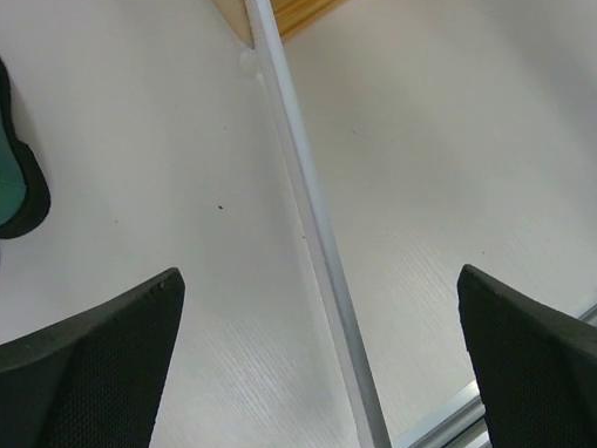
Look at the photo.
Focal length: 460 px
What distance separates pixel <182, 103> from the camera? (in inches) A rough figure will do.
About 19 inches
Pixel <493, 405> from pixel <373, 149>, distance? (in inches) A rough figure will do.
About 15 inches
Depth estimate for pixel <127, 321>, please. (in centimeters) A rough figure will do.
About 11 centimeters
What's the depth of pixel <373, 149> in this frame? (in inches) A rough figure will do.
About 18 inches
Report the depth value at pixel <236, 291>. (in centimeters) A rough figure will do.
About 45 centimeters
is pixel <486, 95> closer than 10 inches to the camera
No
